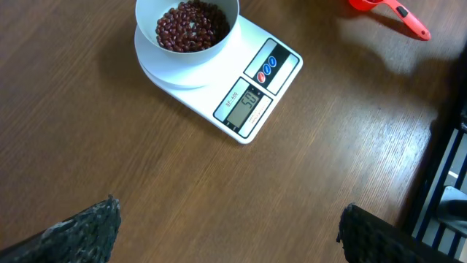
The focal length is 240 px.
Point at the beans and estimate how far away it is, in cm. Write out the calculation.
Pixel: (191, 26)
Edges: (156, 34), (226, 19)
Size in pixels = √((226 - 156)² + (34 - 19)²) = 72 px
Physical size ≈ 9.4 cm
Depth = focal length × physical size / size in pixels = 240 × 9.4 / 72 = 31.3 cm
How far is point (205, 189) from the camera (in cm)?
31.3
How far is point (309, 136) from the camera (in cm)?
33.1
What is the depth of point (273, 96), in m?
0.326
